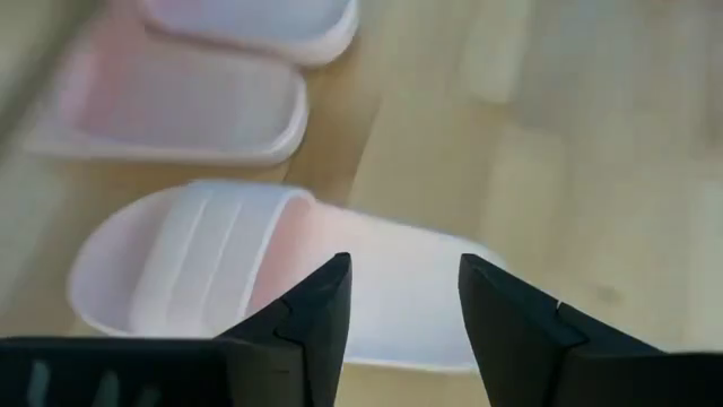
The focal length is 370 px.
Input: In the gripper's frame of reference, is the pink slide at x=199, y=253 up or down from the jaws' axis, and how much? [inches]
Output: 1.6 inches down
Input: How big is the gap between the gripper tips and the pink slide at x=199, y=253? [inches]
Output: 5.7 inches
